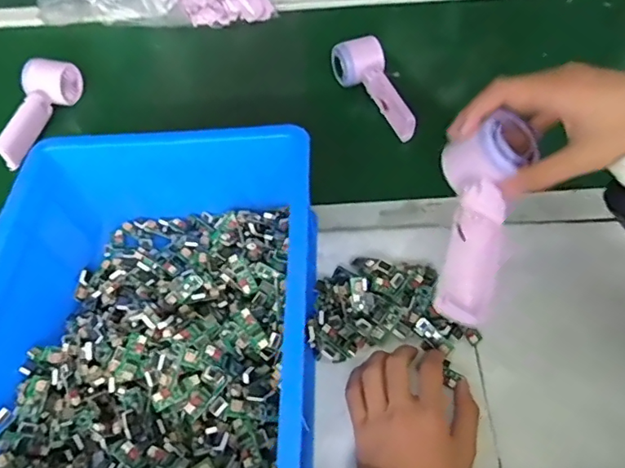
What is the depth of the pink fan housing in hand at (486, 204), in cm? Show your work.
Edge pixels: (507, 109), (439, 313)
Actual span ≈ 16.5 cm
Span in pixels = sqrt((507 - 439)^2 + (313 - 109)^2) = 215 px
Focal length ≈ 520 px
Depth = focal length * actual span / span in pixels = 520 * 16.5 / 215 = 39.9 cm
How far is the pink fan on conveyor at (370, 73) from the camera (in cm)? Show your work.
Edge pixels: (354, 38), (404, 143)
Actual span ≈ 15.0 cm
Span in pixels = sqrt((404 - 354)^2 + (143 - 38)^2) = 116 px
Depth = focal length * actual span / span in pixels = 520 * 15.0 / 116 = 67.2 cm
